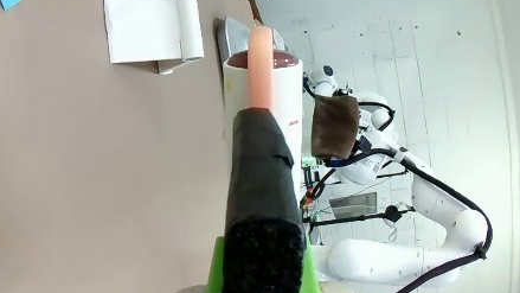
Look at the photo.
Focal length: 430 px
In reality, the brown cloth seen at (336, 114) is 11 centimeters wide.
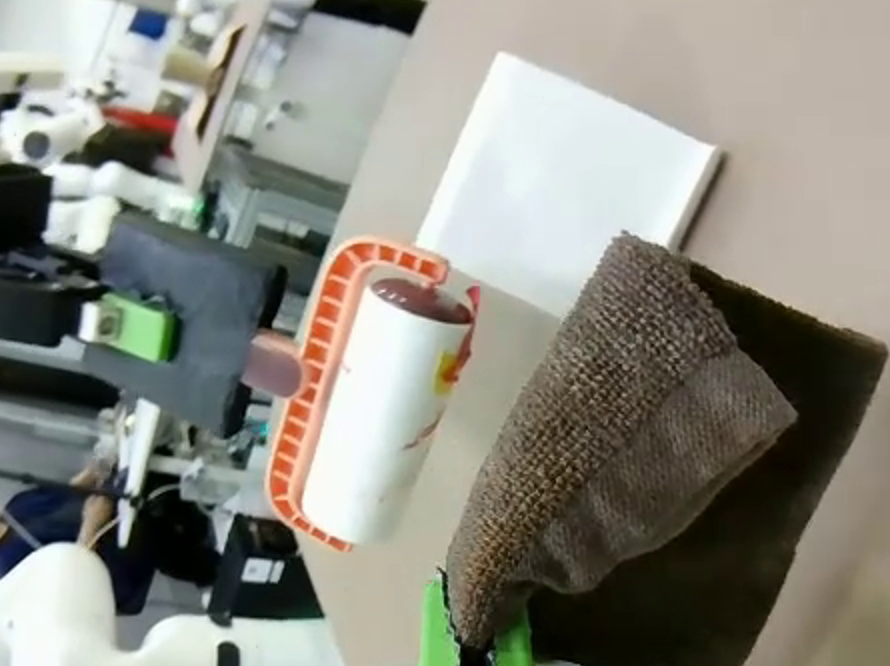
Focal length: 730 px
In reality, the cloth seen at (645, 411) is 4 centimeters wide.
